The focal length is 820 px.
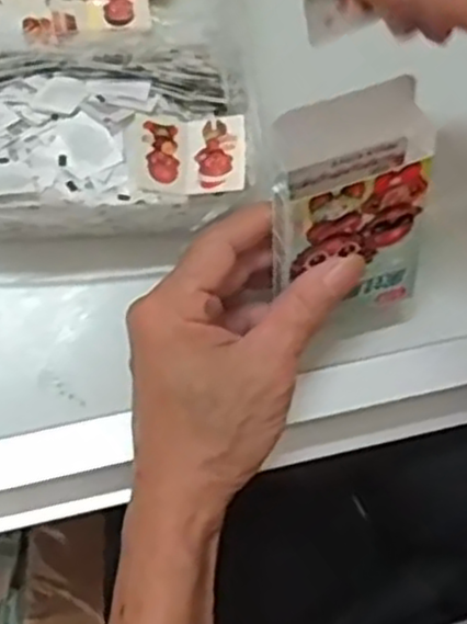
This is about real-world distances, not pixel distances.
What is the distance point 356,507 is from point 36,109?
0.332m

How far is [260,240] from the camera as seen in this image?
364 mm

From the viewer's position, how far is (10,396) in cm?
41.5

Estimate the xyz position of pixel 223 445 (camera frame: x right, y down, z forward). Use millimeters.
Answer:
(-5, 56, 351)

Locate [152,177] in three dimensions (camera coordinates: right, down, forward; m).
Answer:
(-0.040, -0.067, 0.396)

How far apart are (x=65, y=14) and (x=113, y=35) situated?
0.105 ft

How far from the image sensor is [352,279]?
1.203ft

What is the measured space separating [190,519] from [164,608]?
0.036 m

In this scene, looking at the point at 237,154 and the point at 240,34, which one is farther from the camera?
the point at 240,34

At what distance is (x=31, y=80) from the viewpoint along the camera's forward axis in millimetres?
405

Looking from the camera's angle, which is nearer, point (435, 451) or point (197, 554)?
point (197, 554)

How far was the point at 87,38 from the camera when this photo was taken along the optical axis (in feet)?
1.444

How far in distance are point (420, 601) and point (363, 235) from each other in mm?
233

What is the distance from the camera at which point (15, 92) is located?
40.0cm

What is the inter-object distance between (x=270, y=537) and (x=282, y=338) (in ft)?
0.766

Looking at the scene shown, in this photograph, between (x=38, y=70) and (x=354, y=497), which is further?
(x=354, y=497)

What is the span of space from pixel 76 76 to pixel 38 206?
3.47 inches

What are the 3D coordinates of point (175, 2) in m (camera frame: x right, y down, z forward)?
(-0.034, -0.182, 0.468)

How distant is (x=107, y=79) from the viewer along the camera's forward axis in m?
0.407

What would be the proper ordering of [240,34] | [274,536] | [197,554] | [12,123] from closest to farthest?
[197,554] → [12,123] → [240,34] → [274,536]

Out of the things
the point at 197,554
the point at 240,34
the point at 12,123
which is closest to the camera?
the point at 197,554

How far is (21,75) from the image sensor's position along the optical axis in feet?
1.355

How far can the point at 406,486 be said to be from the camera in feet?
1.836
